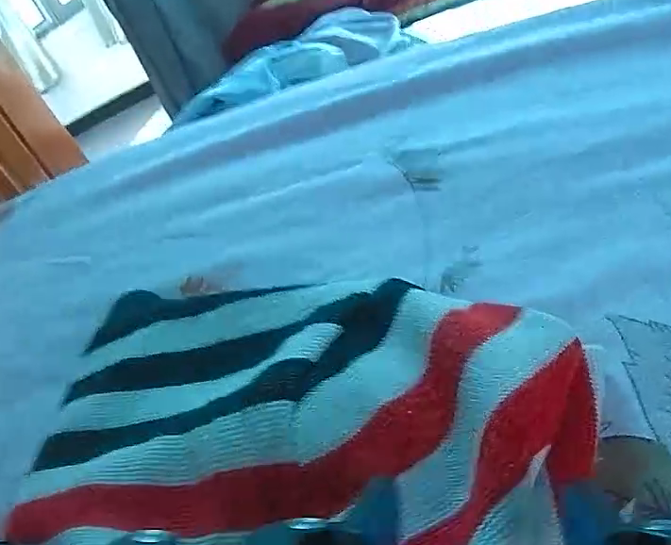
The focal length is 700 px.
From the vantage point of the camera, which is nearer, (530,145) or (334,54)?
(530,145)

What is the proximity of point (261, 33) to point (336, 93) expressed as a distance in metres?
1.050

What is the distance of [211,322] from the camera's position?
29.2 centimetres

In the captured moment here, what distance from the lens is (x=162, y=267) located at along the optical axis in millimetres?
424

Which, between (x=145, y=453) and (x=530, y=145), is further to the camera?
(x=530, y=145)

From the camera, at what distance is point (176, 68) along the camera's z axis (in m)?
1.971

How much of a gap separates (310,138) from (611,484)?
308mm

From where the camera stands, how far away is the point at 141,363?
29.2cm

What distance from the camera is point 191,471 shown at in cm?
22.4

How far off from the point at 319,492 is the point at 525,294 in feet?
0.376

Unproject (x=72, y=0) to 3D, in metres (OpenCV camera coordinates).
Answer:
(-1.673, -1.651, 3.897)

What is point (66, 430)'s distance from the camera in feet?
0.927

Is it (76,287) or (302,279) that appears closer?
(302,279)

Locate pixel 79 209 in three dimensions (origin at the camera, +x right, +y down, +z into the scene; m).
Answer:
(-0.220, -0.055, 0.574)

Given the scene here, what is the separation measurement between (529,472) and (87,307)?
34.5 centimetres

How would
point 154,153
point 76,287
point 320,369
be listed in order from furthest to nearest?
point 154,153, point 76,287, point 320,369

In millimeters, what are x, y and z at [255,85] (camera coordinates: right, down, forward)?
(-105, -230, 853)

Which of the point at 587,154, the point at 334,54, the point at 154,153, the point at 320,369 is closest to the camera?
the point at 320,369

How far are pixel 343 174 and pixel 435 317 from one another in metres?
0.181

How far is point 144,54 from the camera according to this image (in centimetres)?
196.9

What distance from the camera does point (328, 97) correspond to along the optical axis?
46.6cm

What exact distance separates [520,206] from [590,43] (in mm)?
129

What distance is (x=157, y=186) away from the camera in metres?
0.518
